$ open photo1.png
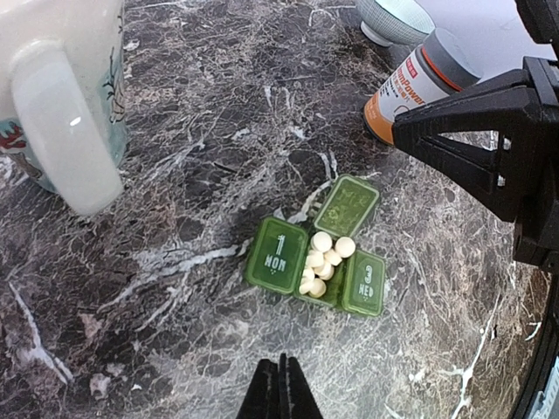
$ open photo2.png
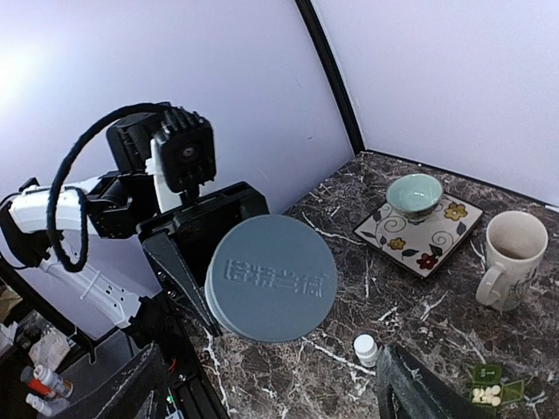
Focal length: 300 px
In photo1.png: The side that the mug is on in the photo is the left.
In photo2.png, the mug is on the right.
